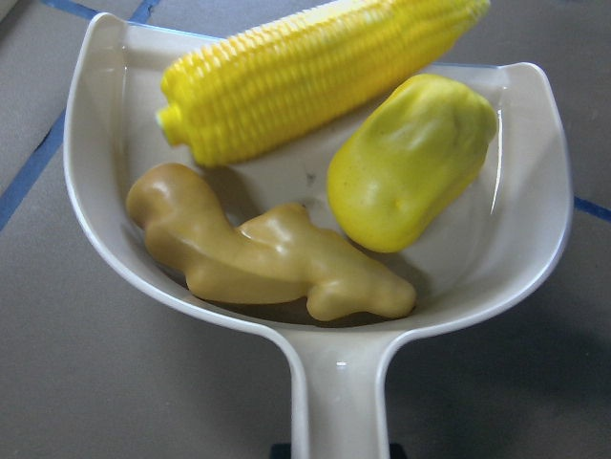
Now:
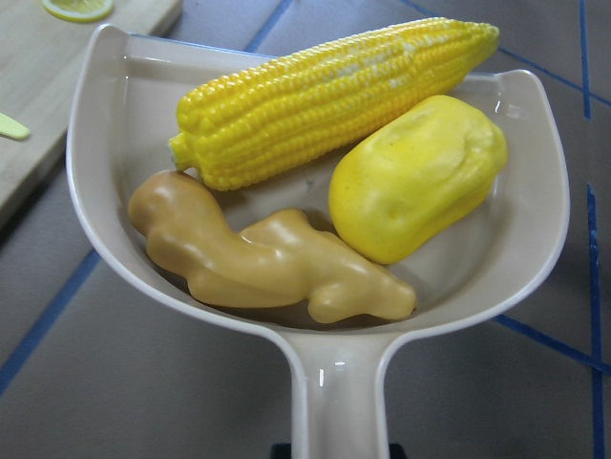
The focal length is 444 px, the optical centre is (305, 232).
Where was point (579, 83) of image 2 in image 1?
out of view
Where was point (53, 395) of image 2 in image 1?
[15, 315]
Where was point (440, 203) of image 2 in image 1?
moved
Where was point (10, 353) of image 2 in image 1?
out of view
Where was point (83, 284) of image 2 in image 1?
[40, 180]
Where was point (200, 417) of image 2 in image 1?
[206, 329]
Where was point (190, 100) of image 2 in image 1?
moved
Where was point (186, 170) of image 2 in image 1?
moved
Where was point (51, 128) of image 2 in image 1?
out of view
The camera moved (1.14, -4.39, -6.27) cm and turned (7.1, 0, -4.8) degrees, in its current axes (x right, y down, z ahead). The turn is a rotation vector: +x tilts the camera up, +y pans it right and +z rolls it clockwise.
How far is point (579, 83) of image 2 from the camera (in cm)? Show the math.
Same point in image 1: out of view, so can't triangulate
Estimated depth ≈ 58.9 cm
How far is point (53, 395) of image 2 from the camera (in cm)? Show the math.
Same point in image 1: (15, 315)
Lens distortion: small
With the camera's turn undone = (15, 315) rotated by (-7.1, 0, 4.8) degrees = (-2, 348)
Shift in x = -2 - 53 = -55 px
Pixels from centre = -2 - 305 = -307 px
Depth = (focal length · move right - pixels from centre · move ahead) / shift = (444 · 1.14 - (-307) · (-6.27)) / (-55) = (506.16 - 1924.89) / (-55) = -1418.73 / (-55) = 25.8 cm
